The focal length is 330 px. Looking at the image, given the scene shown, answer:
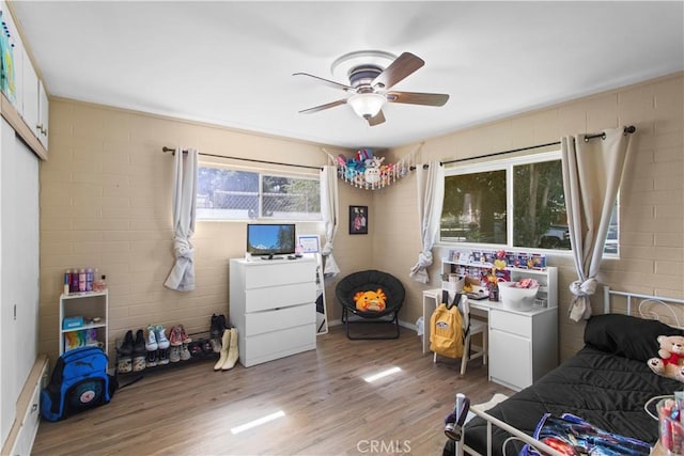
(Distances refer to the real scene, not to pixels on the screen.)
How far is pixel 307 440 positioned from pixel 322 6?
104 inches

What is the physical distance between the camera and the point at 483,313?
366 cm

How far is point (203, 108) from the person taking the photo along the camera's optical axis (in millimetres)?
3199

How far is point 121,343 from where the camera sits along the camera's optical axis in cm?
317

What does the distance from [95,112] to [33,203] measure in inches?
39.5

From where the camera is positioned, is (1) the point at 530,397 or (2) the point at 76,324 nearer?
(1) the point at 530,397

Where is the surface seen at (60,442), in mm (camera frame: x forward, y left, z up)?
(2211, 1883, -1437)

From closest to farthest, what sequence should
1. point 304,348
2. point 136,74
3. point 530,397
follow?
point 530,397, point 136,74, point 304,348

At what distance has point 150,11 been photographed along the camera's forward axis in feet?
5.78

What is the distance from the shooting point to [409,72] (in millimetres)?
1861

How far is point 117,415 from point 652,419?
11.4 feet

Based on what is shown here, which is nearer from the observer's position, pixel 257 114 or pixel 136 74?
pixel 136 74

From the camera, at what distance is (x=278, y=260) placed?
144 inches

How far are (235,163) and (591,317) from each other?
385 cm

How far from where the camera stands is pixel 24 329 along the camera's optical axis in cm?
228

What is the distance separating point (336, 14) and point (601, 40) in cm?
164

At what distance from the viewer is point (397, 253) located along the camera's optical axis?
477 centimetres

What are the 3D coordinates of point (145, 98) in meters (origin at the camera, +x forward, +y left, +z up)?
(2.95, 1.75, 1.15)

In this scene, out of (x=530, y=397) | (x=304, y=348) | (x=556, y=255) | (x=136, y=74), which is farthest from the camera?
(x=304, y=348)

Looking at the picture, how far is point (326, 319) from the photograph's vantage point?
4.50 m

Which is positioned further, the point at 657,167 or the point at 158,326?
the point at 158,326

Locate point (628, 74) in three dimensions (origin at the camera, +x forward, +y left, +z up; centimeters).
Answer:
(250, -217, 116)

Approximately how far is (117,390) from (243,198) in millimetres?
2239
